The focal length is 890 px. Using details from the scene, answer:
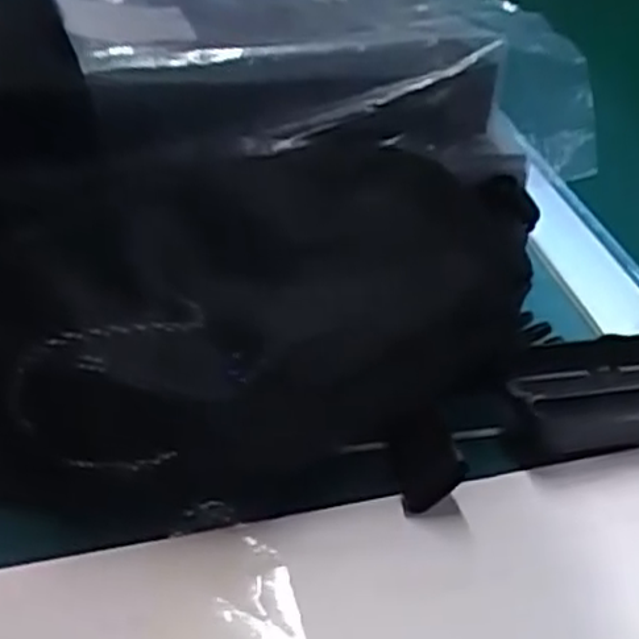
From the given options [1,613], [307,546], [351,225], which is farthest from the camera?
[351,225]

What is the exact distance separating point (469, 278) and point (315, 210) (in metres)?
0.08

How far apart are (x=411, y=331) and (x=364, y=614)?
11.6 cm

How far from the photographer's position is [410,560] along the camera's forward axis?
1.028 feet

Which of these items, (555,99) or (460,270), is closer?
(460,270)

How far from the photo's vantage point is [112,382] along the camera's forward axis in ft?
1.03

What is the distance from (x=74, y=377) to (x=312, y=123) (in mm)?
168

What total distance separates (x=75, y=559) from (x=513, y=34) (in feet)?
1.05

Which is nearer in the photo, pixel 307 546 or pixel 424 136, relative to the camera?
pixel 307 546

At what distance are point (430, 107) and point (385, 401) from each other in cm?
15.3

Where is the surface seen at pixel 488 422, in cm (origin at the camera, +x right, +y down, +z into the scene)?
(7.1, 4.3, 37.1)

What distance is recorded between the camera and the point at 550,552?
314 mm

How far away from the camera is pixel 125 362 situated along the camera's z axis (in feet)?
1.03

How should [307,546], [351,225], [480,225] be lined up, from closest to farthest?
[307,546] < [351,225] < [480,225]

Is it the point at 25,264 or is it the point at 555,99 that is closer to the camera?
the point at 25,264

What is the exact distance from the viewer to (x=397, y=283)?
358 mm

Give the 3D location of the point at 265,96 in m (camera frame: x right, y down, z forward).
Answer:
(-0.024, -0.101, 0.416)

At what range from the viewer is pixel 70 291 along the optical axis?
336 mm

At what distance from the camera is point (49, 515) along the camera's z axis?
12.82 inches

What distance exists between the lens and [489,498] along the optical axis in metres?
0.34

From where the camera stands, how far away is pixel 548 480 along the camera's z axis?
0.35 m

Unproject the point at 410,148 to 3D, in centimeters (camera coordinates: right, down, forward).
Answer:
(4.2, -7.9, 41.9)

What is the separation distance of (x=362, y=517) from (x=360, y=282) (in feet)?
0.30
